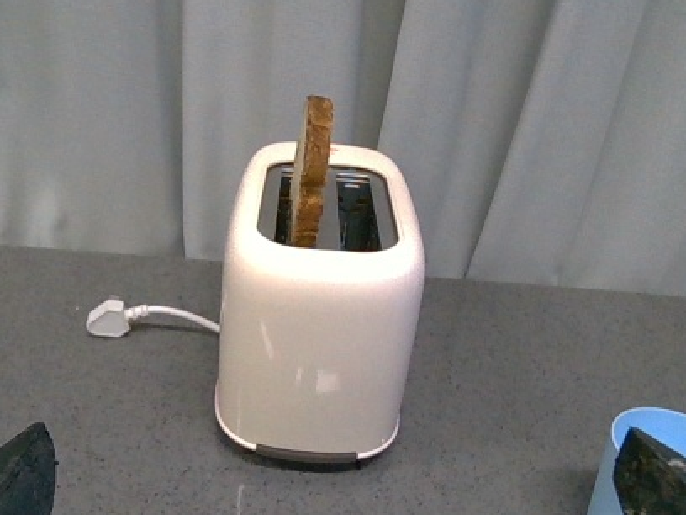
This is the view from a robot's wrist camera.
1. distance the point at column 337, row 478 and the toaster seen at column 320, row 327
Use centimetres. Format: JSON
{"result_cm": 12.7}
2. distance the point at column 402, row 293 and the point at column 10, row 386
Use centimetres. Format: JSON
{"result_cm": 32.5}
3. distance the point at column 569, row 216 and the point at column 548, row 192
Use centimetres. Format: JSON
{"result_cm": 3.7}
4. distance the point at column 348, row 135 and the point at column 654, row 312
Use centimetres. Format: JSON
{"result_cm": 36.7}
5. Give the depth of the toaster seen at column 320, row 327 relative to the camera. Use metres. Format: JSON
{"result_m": 0.406}
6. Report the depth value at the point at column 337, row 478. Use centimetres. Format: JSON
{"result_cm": 46.2}
